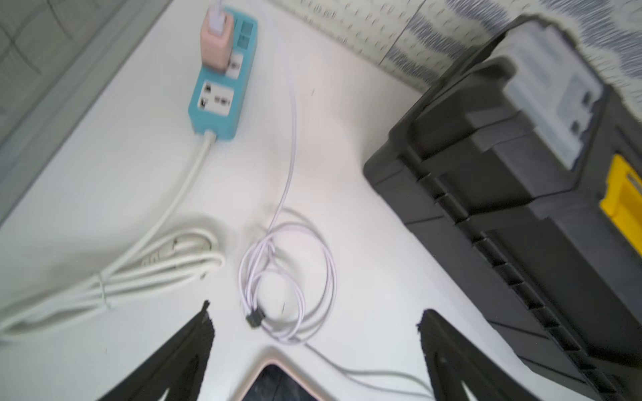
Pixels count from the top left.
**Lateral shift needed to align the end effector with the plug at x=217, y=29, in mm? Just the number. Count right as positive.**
-99

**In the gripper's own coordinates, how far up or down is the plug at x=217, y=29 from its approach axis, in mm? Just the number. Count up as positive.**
125

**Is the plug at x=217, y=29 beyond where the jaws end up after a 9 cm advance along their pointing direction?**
Yes.

